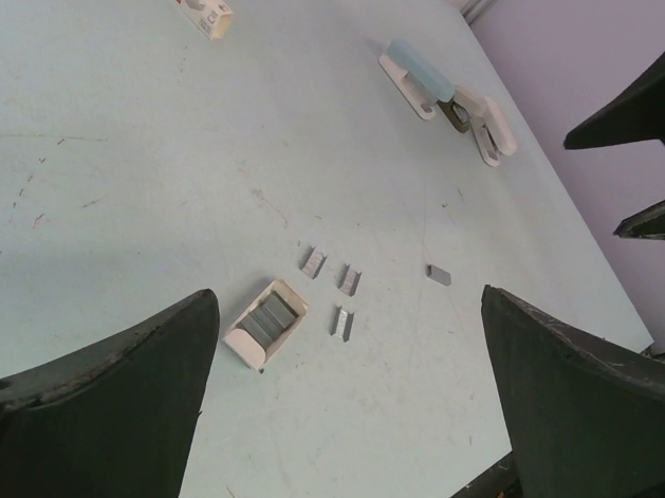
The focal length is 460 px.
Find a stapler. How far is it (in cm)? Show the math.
Position in the image: (472, 111)
Edges: (382, 56), (515, 149)
Size in the image = √((515 - 382)² + (149 - 56)²) = 162 px
True size ≈ 21.8 cm
Distance = focal length × true size / size in the image = 460 × 21.8 / 162 = 61.9 cm
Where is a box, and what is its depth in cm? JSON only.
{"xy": [216, 17], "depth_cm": 40.5}
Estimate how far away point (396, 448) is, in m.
0.331
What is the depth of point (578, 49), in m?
0.782
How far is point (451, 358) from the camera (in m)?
0.410
